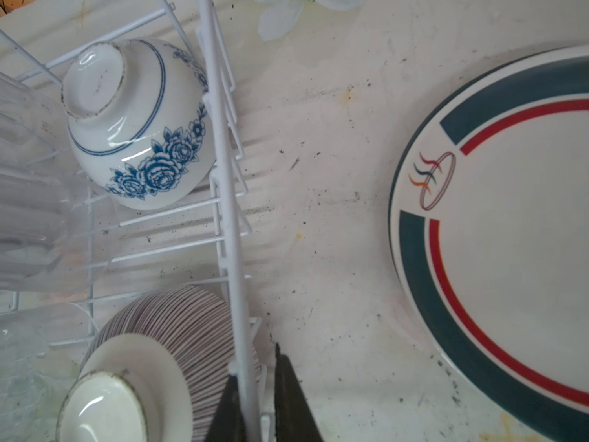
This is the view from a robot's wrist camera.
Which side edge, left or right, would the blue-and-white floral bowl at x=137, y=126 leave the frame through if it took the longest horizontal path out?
Right.
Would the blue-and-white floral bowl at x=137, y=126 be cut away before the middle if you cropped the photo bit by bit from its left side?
Yes.
